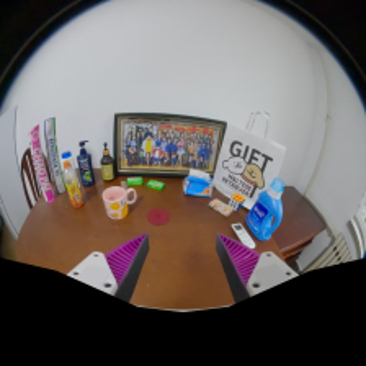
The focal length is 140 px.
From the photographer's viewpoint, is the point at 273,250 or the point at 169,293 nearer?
the point at 169,293

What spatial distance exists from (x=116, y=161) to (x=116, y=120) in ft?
0.737

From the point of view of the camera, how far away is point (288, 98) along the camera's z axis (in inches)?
28.45

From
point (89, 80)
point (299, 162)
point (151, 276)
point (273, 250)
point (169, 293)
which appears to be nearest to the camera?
point (169, 293)

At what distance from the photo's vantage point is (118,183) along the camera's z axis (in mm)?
703

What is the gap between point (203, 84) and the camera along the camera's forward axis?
66.0 centimetres

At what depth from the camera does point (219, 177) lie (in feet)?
2.428

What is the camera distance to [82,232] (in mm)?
404

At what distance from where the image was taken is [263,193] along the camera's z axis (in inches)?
19.08

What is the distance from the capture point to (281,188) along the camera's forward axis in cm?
43.1

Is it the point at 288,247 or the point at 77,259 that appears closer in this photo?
the point at 77,259

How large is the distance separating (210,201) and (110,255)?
61.1 cm

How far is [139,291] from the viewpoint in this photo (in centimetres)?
28.4

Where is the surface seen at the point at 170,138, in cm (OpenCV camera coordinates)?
(-7.1, -23.8, 74.3)

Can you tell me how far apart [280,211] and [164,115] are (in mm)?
687

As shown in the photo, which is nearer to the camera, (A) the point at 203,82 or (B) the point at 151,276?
(B) the point at 151,276

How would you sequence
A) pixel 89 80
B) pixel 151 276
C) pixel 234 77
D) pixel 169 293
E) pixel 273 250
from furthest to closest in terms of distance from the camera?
pixel 234 77, pixel 89 80, pixel 273 250, pixel 151 276, pixel 169 293

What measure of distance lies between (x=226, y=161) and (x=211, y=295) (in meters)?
0.590

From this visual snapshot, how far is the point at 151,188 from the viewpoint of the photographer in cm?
70.9

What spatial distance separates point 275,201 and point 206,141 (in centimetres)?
50.2

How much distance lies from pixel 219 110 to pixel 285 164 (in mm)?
798

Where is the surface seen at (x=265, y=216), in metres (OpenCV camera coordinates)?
(0.314, 0.132, 0.474)

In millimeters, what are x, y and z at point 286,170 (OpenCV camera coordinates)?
(965, -108, 1079)
